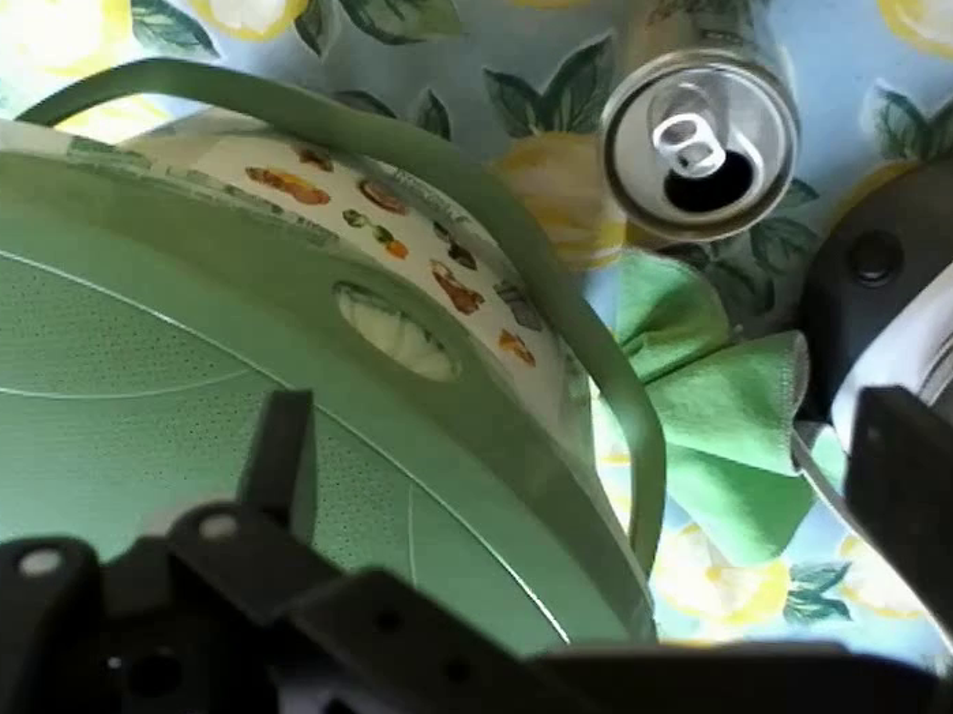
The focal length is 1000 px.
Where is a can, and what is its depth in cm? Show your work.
Position in the image: (700, 126)
Opposite edges: (607, 105), (794, 105)
Size in pixels = 794 - 607 = 187 px
Real size ~ 4.9 cm
Depth = focal length * real size / size in pixels = 1000 * 4.9 / 187 = 26.2 cm
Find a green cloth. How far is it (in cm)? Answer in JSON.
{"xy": [724, 384], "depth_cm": 42.7}
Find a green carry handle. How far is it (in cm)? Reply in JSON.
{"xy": [300, 112], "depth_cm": 37.7}
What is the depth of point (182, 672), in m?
0.116
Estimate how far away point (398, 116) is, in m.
0.447
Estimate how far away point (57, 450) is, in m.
0.294
